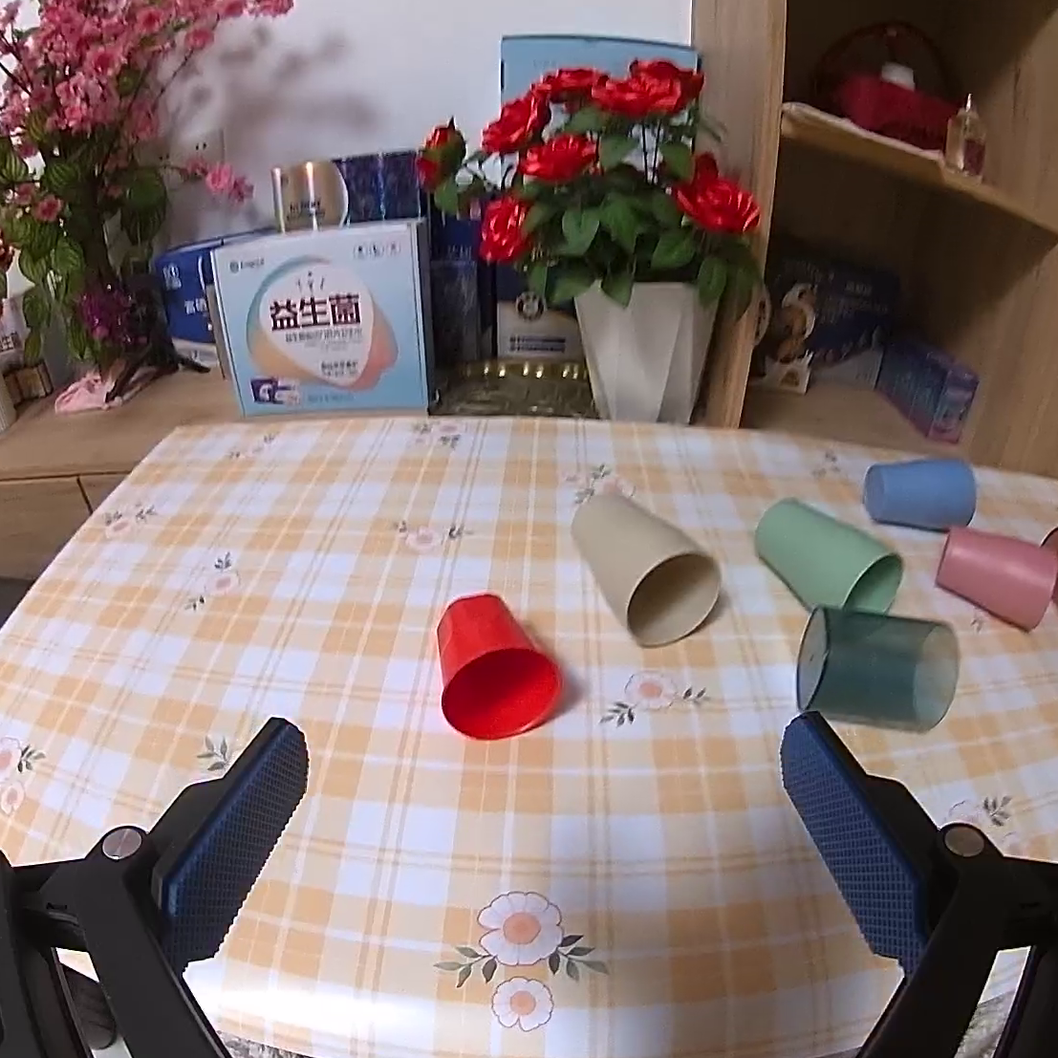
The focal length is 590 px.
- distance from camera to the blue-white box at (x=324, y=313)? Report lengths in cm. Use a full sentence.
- The blue-white box at (x=324, y=313) has a depth from the camera of 64.4 cm.
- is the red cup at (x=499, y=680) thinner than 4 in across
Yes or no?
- yes
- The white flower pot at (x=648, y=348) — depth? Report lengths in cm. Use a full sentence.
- The white flower pot at (x=648, y=348) sits 59.5 cm from the camera.
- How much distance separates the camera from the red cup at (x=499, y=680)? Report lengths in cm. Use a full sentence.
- The camera is separated from the red cup at (x=499, y=680) by 33.8 cm.
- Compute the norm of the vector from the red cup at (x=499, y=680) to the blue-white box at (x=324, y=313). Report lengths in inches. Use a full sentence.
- The red cup at (x=499, y=680) and the blue-white box at (x=324, y=313) sit about 21.0 in from each other.
